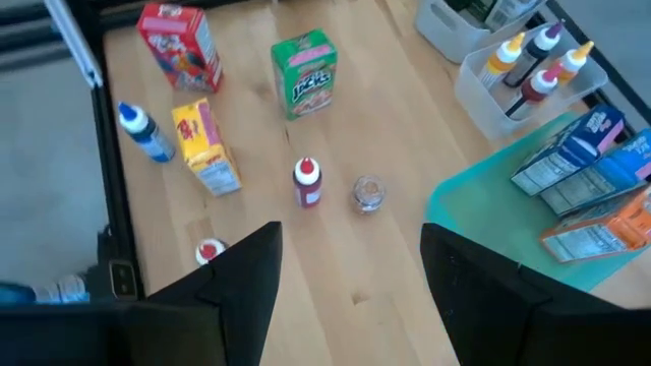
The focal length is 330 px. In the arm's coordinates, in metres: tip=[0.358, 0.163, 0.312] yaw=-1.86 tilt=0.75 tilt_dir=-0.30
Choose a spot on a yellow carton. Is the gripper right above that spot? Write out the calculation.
Yellow carton: pixel (206, 153)
Going straight down, the gripper lands at: (329, 294)
Error right in the picture ~ -0.131 m
Error up in the picture ~ 0.133 m
Picture right, in the arm's axes = (cos(yaw), sin(yaw)) = (cos(-1.86), sin(-1.86)) = (-0.285, -0.958)
Picture up, in the arm's axes = (-sin(yaw), cos(yaw)) = (0.958, -0.285)
Move = error right * picture right + error up * picture up = -0.131 * (-0.285, -0.958) + 0.133 * (0.958, -0.285) = (0.165, 0.088) m
Goal = tip + move = (0.358, 0.163) + (0.165, 0.088) = (0.523, 0.251) m
Distance to move = sqrt(0.165**2 + 0.088**2) = 0.187 m
Lined up (within 0.02 m)? 0.187 >= 0.02, so no
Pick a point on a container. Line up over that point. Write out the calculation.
Container: pixel (482, 102)
Going straight down, the gripper lands at: (329, 294)
Error right in the picture ~ 0.221 m
Error up in the picture ~ 0.263 m
Picture right, in the arm's axes = (cos(yaw), sin(yaw)) = (cos(-1.86), sin(-1.86)) = (-0.285, -0.958)
Picture up, in the arm's axes = (-sin(yaw), cos(yaw)) = (0.958, -0.285)
Move = error right * picture right + error up * picture up = 0.221 * (-0.285, -0.958) + 0.263 * (0.958, -0.285) = (0.189, -0.287) m
Goal = tip + move = (0.358, 0.163) + (0.189, -0.287) = (0.547, -0.124) m
Distance to move = sqrt(0.189**2 + (-0.287)**2) = 0.344 m
Already lined up (within 0.02 m)? 0.344 >= 0.02, so no
